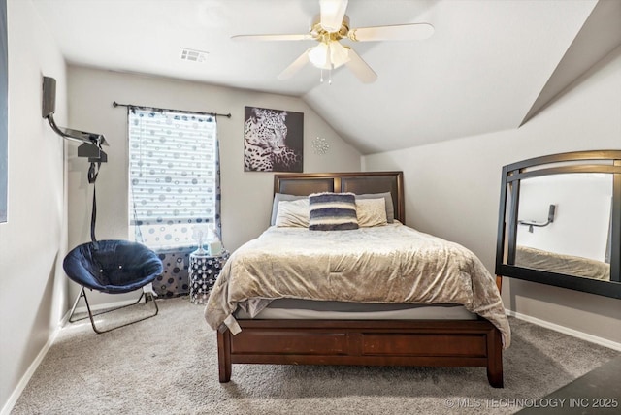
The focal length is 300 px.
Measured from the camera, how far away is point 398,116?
11.4ft

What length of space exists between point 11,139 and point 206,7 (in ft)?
4.89

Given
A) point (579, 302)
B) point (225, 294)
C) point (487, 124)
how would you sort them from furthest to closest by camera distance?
point (487, 124), point (579, 302), point (225, 294)

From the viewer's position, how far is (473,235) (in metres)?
3.04

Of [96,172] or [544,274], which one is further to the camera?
[96,172]

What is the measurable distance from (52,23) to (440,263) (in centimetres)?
333

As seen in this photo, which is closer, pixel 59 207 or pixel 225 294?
pixel 225 294

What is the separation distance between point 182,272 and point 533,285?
138 inches

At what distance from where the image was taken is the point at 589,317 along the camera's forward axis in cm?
223

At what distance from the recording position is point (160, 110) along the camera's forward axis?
3367 millimetres

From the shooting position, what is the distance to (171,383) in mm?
1791

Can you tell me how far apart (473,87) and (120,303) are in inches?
160

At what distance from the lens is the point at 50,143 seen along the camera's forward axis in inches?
95.7

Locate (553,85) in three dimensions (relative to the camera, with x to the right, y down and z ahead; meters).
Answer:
(1.84, -0.92, 2.28)

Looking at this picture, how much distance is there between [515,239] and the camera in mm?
2566

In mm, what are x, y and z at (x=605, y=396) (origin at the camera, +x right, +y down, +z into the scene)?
(498, 318, 506)

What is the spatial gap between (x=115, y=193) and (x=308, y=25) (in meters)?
2.57

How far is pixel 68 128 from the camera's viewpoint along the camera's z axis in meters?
2.79

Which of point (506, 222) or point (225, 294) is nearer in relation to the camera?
point (225, 294)

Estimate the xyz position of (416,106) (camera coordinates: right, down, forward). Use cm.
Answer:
(112, -107, 318)

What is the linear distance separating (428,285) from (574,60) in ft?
6.33

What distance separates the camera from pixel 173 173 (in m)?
3.44

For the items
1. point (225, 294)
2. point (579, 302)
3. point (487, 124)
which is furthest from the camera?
point (487, 124)
